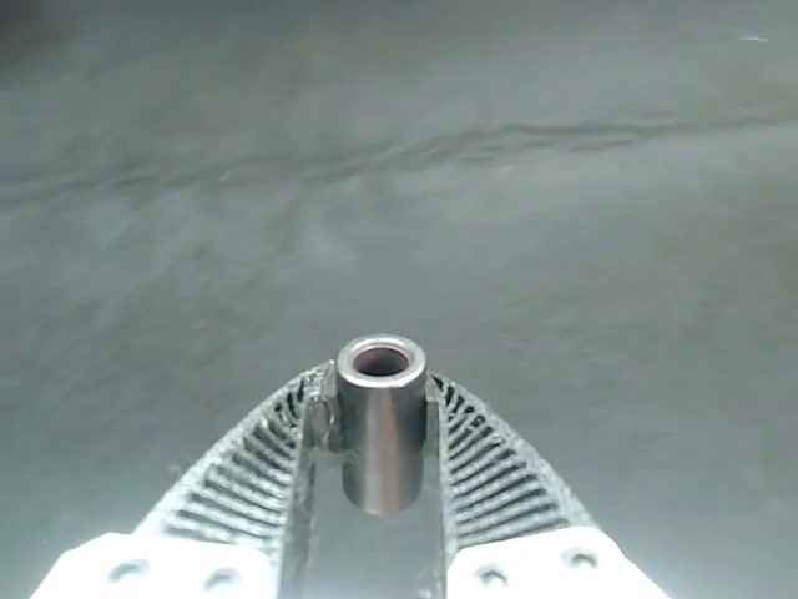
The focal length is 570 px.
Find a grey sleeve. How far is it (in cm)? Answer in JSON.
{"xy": [380, 429], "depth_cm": 12.1}
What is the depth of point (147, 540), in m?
0.077
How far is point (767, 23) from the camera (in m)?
0.343
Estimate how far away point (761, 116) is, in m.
0.310
